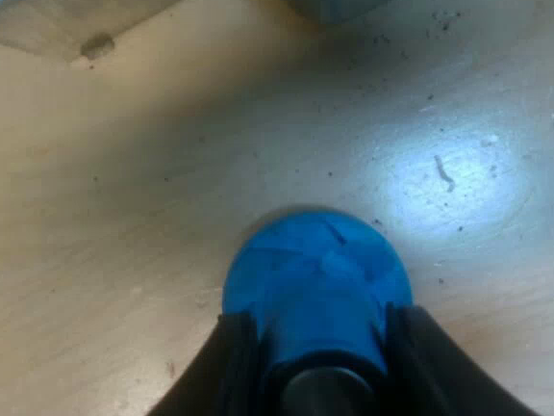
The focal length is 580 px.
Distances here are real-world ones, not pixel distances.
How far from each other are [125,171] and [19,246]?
0.119 feet

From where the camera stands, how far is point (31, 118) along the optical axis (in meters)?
0.159

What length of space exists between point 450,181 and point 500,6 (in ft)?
0.152

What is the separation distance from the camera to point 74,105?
6.24 inches

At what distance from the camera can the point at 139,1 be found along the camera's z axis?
139mm

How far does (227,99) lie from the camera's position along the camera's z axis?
157mm

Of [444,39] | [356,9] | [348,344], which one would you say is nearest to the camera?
[348,344]

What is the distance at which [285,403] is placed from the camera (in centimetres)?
9.0

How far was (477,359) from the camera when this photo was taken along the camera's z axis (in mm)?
163

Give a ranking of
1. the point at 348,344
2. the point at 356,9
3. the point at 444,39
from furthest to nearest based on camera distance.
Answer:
the point at 444,39, the point at 356,9, the point at 348,344

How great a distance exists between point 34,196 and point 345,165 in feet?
0.279

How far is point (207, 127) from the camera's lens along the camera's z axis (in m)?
0.158

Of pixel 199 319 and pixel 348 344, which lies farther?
pixel 199 319

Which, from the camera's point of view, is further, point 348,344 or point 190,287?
point 190,287

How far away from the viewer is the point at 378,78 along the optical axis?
15.4cm

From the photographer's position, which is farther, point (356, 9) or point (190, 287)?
point (190, 287)

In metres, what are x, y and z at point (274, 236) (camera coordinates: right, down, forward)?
(-0.001, 0.007, 0.147)

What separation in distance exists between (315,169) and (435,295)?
0.048 m

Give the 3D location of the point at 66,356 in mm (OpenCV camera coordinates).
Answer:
(-59, 42, 168)

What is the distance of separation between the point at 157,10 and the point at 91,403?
110 mm

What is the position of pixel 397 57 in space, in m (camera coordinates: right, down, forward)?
(0.032, -0.039, 0.154)

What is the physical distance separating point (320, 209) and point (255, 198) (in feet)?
0.060

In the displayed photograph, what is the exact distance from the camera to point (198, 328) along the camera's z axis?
0.165 metres
